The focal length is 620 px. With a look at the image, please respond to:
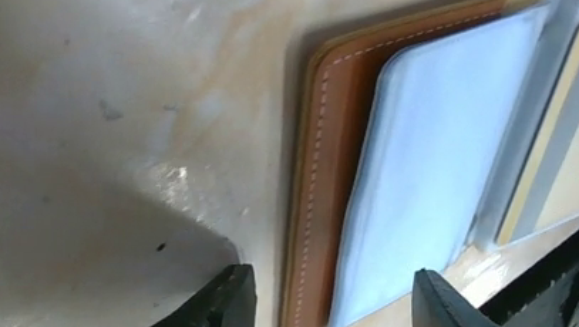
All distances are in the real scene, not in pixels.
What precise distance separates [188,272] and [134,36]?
59mm

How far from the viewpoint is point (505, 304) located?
31.5 centimetres

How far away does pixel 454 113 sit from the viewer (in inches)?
6.12

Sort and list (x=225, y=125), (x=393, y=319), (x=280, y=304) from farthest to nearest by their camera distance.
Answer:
(x=393, y=319)
(x=280, y=304)
(x=225, y=125)

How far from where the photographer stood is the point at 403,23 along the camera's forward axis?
0.134 m

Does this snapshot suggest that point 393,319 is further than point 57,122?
Yes

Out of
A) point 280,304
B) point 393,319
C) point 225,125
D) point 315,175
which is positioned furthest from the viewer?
point 393,319

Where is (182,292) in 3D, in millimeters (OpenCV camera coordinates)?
(-24, 30, 141)

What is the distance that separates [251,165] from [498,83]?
0.242 ft

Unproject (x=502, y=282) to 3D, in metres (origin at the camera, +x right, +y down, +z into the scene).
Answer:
(0.102, 0.057, 0.284)

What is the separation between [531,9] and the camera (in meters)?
0.158

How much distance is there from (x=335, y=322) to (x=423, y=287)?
63 mm

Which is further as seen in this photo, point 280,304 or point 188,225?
point 280,304

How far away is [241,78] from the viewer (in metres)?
0.119

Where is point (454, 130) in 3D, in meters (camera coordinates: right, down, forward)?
(0.043, -0.009, 0.160)

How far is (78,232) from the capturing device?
11.4 centimetres

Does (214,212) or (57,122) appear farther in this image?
(214,212)

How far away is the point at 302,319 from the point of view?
0.175m

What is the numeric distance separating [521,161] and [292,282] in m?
0.083

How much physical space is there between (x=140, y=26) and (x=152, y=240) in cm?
4.6

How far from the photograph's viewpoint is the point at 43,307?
118 millimetres

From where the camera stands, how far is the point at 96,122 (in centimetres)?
10.4

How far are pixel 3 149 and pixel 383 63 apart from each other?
0.253ft
